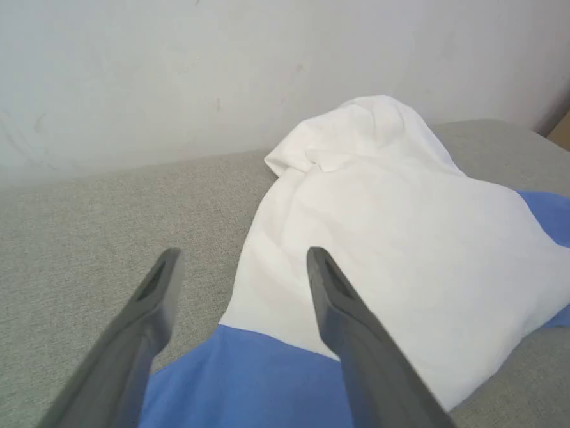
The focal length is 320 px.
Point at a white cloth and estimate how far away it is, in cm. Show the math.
Position in the image: (459, 272)
Edges: (266, 195), (562, 308)
Span in pixels = √((562 - 266)² + (308 - 195)²) = 317 px
Physical span ≈ 23.8 cm
Distance = focal length × physical span / span in pixels = 320 × 23.8 / 317 = 24.0 cm
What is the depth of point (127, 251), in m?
0.237
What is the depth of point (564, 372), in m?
0.208
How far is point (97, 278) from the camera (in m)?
0.217
